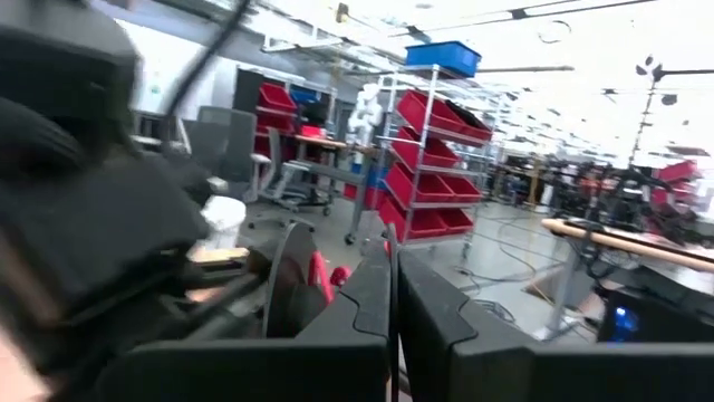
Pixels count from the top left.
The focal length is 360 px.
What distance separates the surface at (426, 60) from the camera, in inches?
121.0 inches

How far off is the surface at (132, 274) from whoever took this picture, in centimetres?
12.1 centimetres

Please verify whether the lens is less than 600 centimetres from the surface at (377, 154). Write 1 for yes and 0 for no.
1

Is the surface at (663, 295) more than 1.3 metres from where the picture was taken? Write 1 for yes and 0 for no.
1

